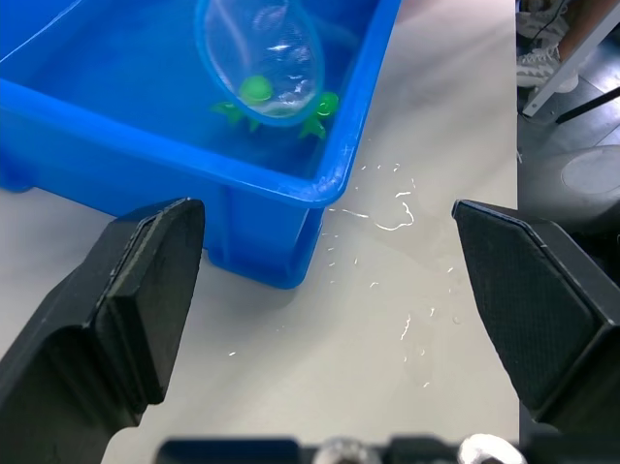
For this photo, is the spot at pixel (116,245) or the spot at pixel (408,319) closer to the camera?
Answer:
spot at pixel (116,245)
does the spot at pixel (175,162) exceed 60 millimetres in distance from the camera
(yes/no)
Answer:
Yes.
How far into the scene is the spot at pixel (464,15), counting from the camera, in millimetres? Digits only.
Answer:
372
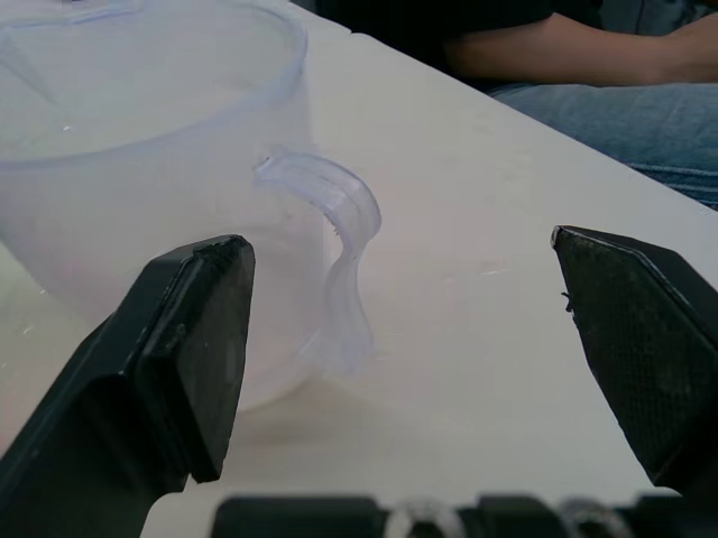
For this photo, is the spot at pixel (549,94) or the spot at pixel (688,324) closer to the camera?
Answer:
spot at pixel (688,324)
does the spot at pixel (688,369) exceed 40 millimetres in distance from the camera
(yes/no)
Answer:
Yes.
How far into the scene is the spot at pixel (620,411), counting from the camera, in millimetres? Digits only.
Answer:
72
